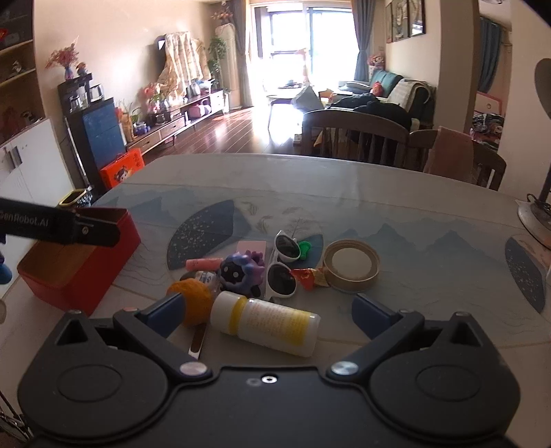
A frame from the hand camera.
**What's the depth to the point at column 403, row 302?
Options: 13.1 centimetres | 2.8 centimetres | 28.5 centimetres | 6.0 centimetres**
28.5 centimetres

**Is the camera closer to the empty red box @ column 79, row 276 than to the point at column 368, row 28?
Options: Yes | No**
Yes

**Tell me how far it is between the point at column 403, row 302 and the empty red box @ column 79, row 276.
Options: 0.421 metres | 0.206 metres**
0.421 metres

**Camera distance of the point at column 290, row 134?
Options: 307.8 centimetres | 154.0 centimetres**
307.8 centimetres

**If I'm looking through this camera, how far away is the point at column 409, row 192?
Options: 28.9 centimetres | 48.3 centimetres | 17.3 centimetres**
48.3 centimetres

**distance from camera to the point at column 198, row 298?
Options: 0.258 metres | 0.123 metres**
0.258 metres

